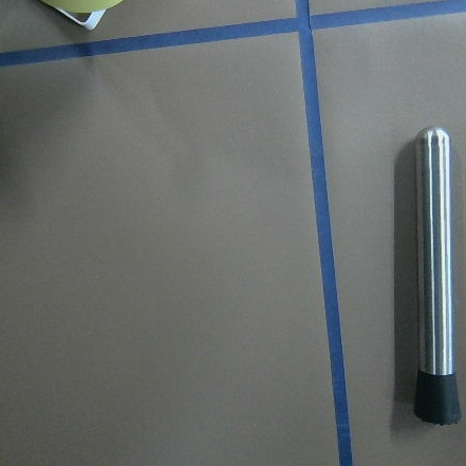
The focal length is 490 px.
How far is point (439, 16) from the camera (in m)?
0.35
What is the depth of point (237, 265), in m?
0.36
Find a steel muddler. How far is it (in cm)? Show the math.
Position in the image: (433, 277)
Edges: (437, 128), (437, 424)
Apparent size = 424 − 128 = 296 px
True size ≈ 20.7 cm
Distance = focal length × true size ÷ apparent size = 490 × 20.7 ÷ 296 = 34.3 cm
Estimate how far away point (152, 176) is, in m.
0.36
